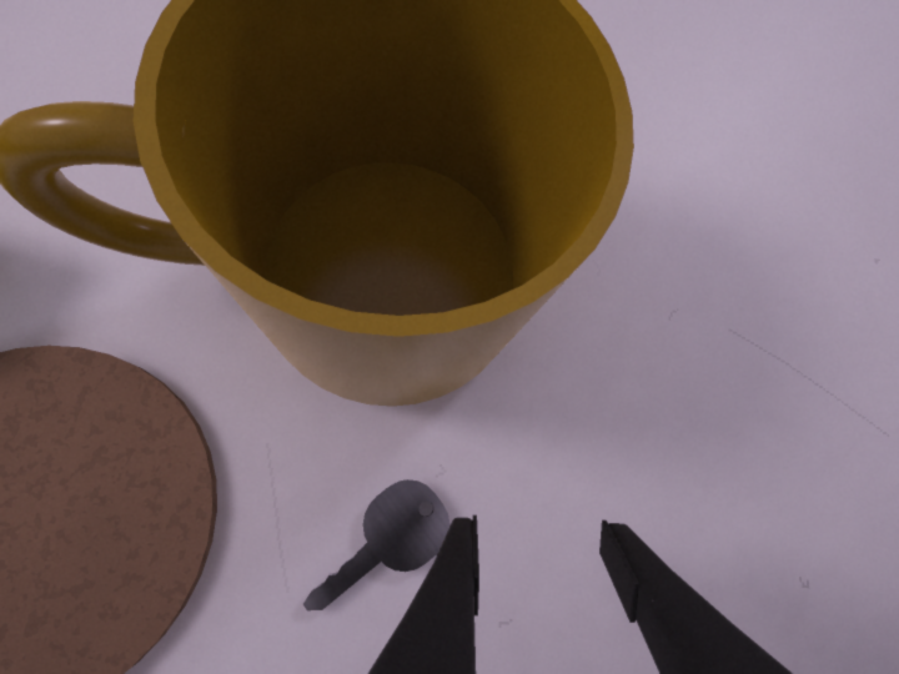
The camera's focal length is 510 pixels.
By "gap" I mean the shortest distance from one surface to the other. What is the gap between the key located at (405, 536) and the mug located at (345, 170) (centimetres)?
2.0
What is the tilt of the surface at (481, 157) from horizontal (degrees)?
90
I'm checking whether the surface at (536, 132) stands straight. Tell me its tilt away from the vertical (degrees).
0
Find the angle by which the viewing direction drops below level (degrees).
74
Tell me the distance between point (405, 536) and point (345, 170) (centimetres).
10.7
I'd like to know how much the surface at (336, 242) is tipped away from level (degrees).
0
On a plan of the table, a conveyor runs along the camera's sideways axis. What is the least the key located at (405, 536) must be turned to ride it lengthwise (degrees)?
38
